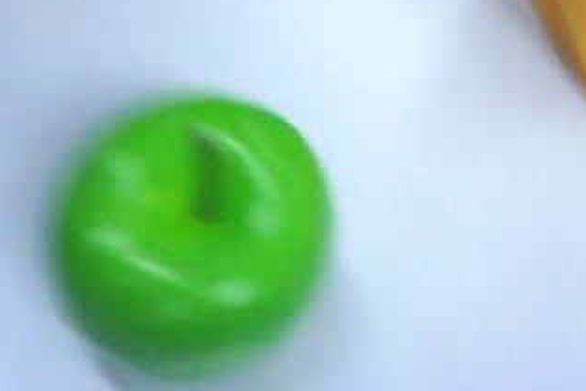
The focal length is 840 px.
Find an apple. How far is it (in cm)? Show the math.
Position in the image: (196, 237)
Edges: (64, 289), (324, 175)
Apparent span = sqrt((324 - 64)^2 + (289 - 175)^2) = 284 px
Physical span ≈ 7.6 cm
Depth = focal length * physical span / apparent span = 840 * 7.6 / 284 = 22.5 cm
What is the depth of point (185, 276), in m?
0.208
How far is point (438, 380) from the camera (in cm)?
27.2
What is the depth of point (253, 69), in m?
0.324
